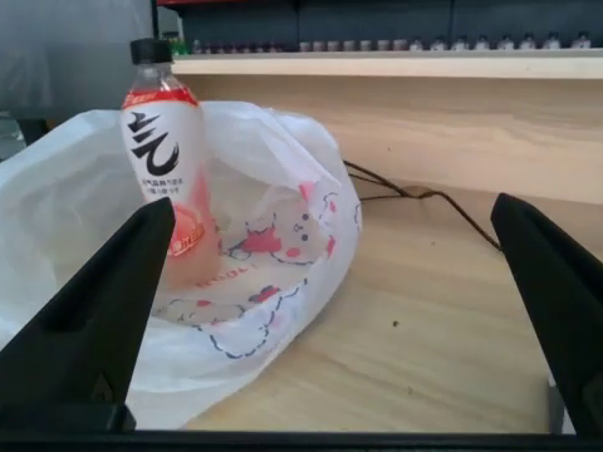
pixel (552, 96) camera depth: 46 cm
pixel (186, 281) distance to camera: 37 cm
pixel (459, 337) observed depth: 30 cm
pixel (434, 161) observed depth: 55 cm
